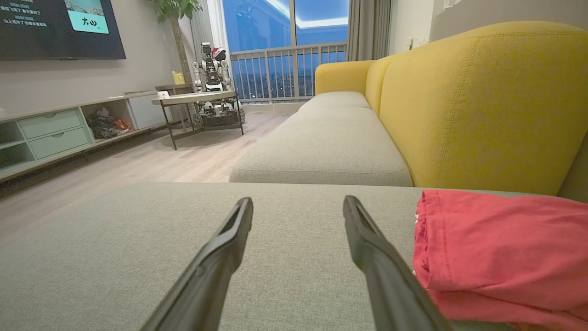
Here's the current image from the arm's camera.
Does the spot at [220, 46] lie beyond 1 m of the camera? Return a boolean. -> true
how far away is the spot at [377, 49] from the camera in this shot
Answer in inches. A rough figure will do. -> Roughly 116 in.
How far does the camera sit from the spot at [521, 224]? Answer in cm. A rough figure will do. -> Approximately 21 cm.
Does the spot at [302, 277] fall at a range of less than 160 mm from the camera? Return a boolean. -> false
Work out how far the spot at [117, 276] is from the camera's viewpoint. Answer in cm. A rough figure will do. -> Maybe 28 cm.
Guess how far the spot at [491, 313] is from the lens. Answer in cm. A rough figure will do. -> It's roughly 18 cm from the lens.
